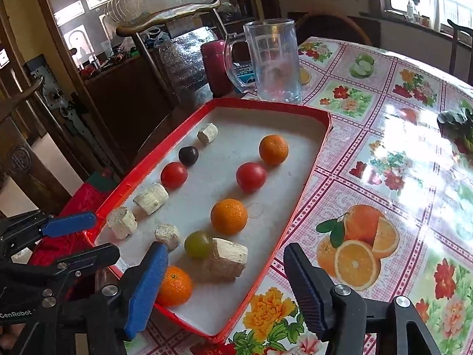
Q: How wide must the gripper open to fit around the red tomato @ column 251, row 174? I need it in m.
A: 0.032
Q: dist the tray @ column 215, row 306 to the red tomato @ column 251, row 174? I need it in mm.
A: 133
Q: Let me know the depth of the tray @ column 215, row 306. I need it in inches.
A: 6.7
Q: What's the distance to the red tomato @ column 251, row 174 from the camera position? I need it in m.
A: 0.231
